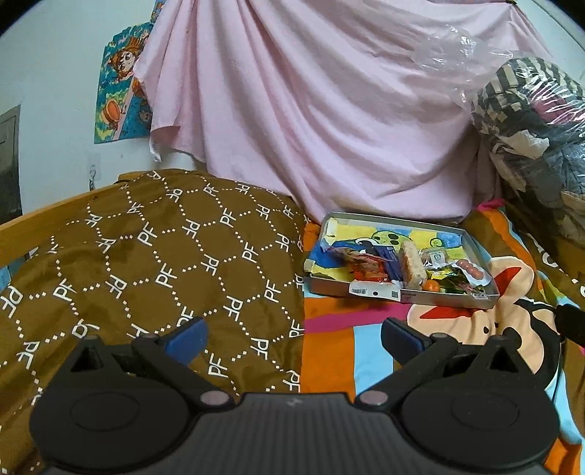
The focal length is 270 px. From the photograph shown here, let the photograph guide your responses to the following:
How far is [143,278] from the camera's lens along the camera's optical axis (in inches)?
12.59

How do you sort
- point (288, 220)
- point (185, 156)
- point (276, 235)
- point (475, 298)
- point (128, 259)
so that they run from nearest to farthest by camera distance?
point (128, 259) < point (475, 298) < point (276, 235) < point (288, 220) < point (185, 156)

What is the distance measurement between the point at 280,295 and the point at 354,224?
0.293 metres

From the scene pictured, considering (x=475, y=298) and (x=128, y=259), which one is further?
(x=475, y=298)

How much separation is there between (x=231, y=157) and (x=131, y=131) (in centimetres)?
33.1

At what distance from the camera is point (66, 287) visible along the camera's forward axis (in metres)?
0.225

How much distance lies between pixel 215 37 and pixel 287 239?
0.514 metres

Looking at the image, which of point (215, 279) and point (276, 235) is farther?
point (276, 235)

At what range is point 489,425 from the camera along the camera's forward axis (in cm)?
4.0

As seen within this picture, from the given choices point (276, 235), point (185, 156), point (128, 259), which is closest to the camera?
point (128, 259)

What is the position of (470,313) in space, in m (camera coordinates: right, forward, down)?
(0.313, 0.401, 0.106)

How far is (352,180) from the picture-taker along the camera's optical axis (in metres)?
0.606

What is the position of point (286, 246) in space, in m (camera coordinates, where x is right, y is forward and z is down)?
(-0.016, 0.480, -0.012)

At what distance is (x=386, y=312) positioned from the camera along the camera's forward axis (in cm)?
41.4

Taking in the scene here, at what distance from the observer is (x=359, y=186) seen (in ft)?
1.999

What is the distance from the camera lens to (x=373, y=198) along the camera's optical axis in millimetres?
614

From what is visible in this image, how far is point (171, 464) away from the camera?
0.117 feet

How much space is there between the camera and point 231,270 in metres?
0.409

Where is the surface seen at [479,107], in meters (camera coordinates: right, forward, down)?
(0.416, 0.437, -0.329)

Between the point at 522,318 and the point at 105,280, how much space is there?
62.6cm

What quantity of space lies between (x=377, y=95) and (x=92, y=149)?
2.659 feet

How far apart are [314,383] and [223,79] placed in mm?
626

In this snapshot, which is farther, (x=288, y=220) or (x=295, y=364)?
(x=288, y=220)
